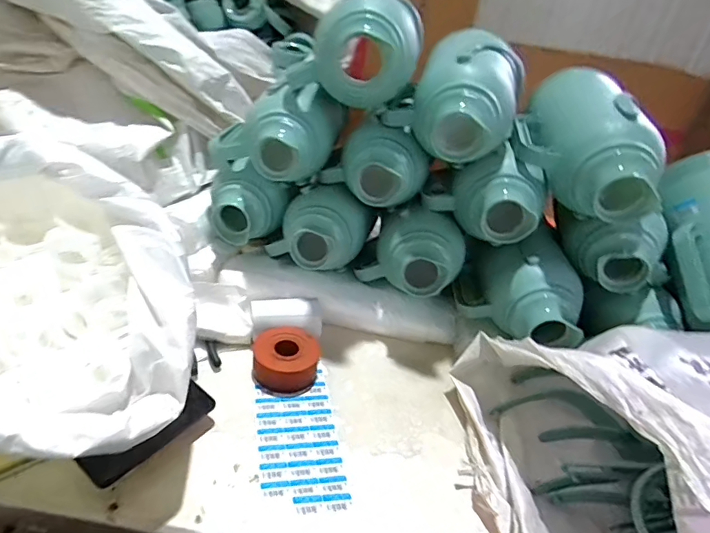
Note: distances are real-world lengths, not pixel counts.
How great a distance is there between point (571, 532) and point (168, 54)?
0.948 m

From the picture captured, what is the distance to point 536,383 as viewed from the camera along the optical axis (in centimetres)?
75.9

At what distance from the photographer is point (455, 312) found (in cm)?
81.9

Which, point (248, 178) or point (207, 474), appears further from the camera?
point (248, 178)

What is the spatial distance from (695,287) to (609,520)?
1.253 feet

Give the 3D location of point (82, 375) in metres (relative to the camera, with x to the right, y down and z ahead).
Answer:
(-0.301, 0.120, 0.499)

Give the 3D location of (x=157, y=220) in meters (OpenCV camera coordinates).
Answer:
(-0.239, -0.055, 0.557)

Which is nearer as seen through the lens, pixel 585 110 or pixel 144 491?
pixel 144 491

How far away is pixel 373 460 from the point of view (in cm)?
60.4

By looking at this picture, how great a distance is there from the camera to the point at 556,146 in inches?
29.70

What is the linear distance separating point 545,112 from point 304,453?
2.232 feet

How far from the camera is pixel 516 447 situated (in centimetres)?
65.5

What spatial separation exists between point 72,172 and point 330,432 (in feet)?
1.517

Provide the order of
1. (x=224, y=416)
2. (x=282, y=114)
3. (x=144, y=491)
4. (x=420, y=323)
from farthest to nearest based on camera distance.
1. (x=420, y=323)
2. (x=282, y=114)
3. (x=224, y=416)
4. (x=144, y=491)

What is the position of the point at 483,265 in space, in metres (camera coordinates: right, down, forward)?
(0.228, 0.000, 0.852)

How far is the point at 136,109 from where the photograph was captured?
2.978 ft

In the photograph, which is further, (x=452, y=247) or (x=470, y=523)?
(x=452, y=247)

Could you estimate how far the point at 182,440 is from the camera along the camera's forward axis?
582 millimetres

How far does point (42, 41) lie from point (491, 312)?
93.7 cm

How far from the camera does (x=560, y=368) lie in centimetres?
54.3

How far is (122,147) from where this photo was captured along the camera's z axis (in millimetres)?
815

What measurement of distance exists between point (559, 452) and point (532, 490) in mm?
81

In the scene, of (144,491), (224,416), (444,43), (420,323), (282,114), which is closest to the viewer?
(144,491)
